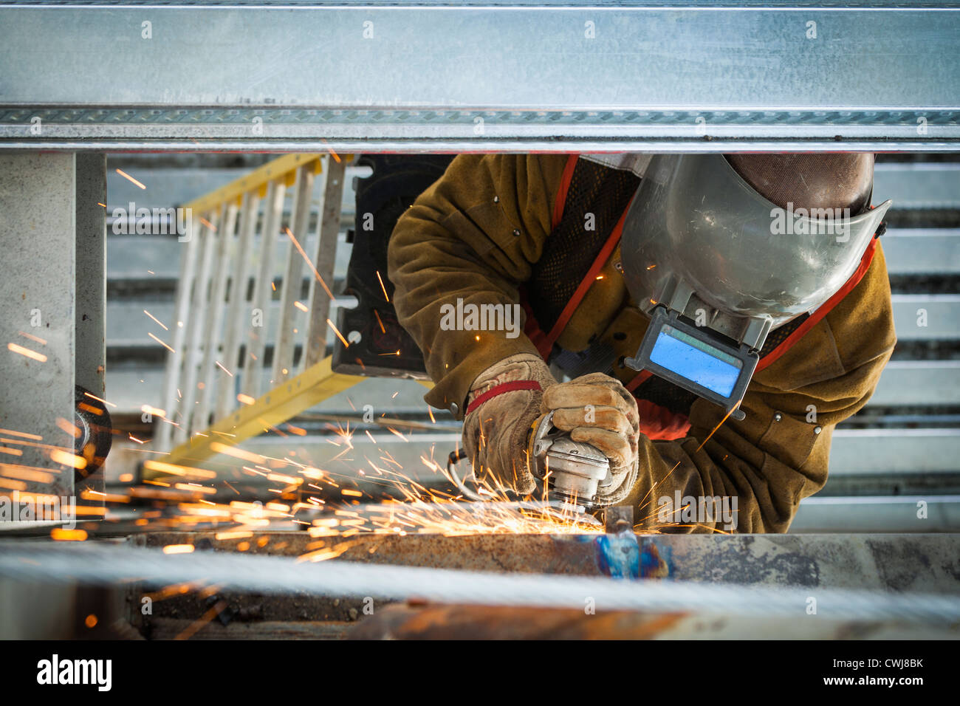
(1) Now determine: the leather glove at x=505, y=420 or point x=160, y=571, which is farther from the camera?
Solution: leather glove at x=505, y=420
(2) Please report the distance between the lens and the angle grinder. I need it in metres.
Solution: 1.38
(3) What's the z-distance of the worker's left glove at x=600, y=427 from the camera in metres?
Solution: 1.38
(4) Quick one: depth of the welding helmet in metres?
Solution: 1.38
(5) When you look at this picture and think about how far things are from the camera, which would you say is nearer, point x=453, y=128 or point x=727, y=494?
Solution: point x=453, y=128
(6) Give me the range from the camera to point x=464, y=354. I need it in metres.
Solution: 1.60
